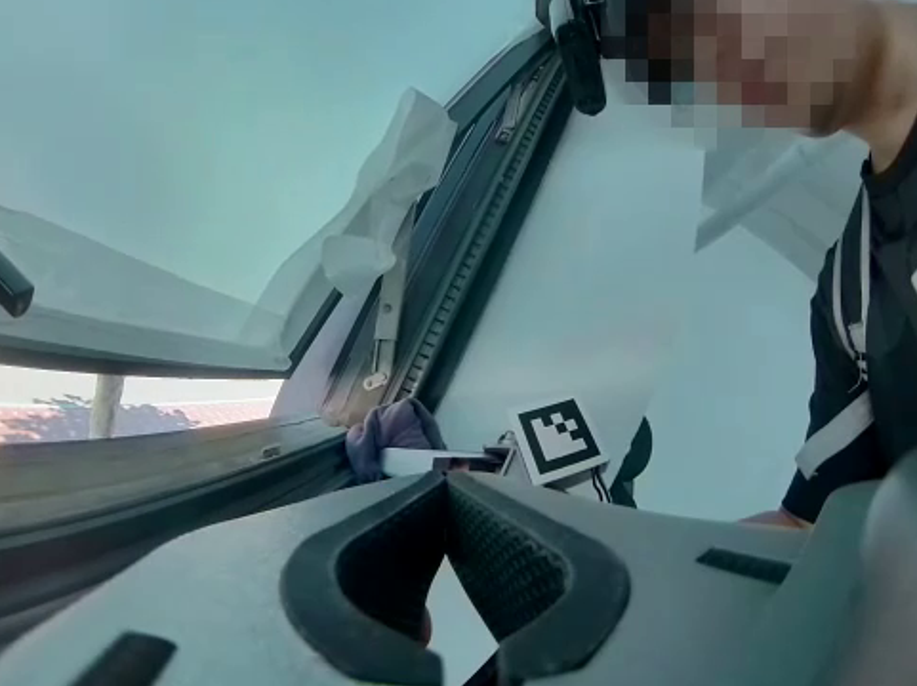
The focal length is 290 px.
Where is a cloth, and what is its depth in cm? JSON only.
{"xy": [395, 425], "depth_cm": 26.9}
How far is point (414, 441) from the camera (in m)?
0.264
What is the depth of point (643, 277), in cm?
36.1
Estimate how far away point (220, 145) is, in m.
0.174
